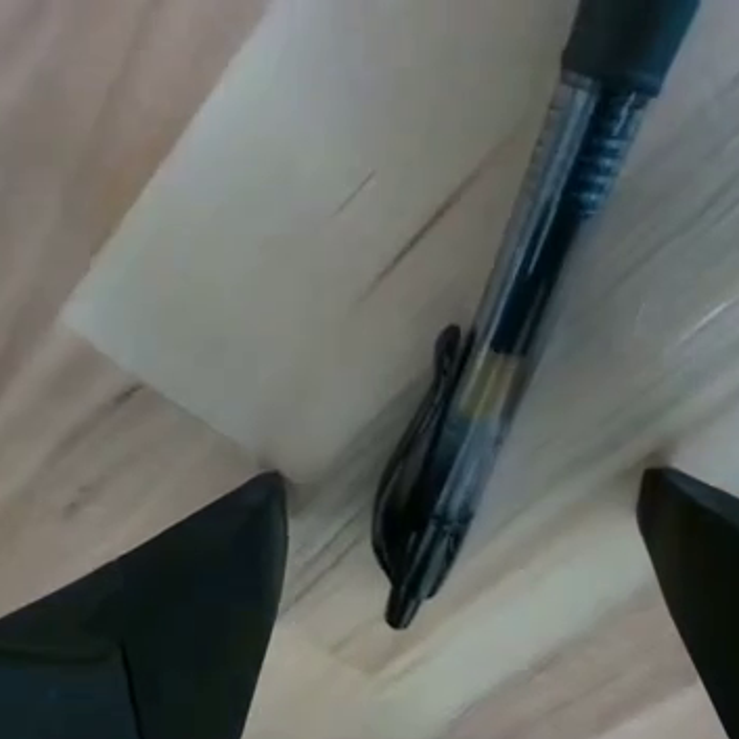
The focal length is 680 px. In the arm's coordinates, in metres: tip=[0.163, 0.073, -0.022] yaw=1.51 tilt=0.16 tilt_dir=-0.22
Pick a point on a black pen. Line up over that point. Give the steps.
Black pen: at (511, 336)
Where the gripper would land: (465, 502)
Error right in the picture ≈ 0.004 m
Error up in the picture ≈ 0.035 m
Picture right, in the arm's axes = (cos(yaw), sin(yaw)) = (cos(1.51), sin(1.51)) = (0.061, 0.998)
Picture up, in the arm's axes = (-sin(yaw), cos(yaw)) = (-0.998, 0.061)
Move = error right · picture right + error up · picture up = 0.004 · (0.061, 0.998) + 0.035 · (-0.998, 0.061) = (-0.035, 0.006) m
Goal = tip + move = (0.163, 0.073) + (-0.035, 0.006) = (0.128, 0.079) m
Length of the move = √((-0.035)² + 0.006²) = 0.036 m
Lined up to begin with (within 0.02 m)? 0.036 ≥ 0.02, so no
